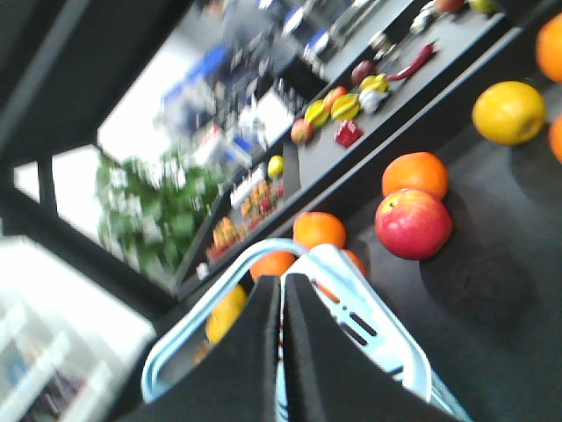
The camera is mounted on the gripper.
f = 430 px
Point x=436, y=168 closer than 30 cm to the lens?
Answer:
No
What is the depth separation between point x=270, y=247 and point x=515, y=252, the farther of the two?
Answer:
13.4 cm
I need to know: is point x=475, y=261 nearer the camera than point x=226, y=409 is?
Answer:
No
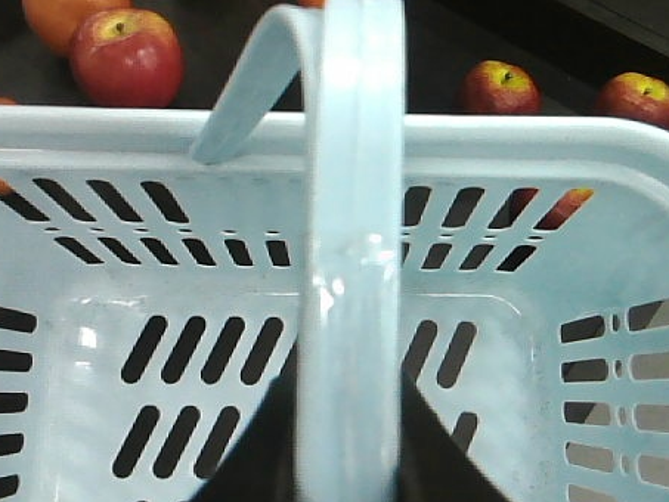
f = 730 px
Point x=182, y=92 closer than 160 cm to the lens?
Answer:
Yes
What is the depth separation between point x=365, y=177 and point x=176, y=420, the farther of the two?
Answer:
23.0 cm
I need to know: is point x=414, y=192 nearer the camera than point x=399, y=21 is?
Answer:
No
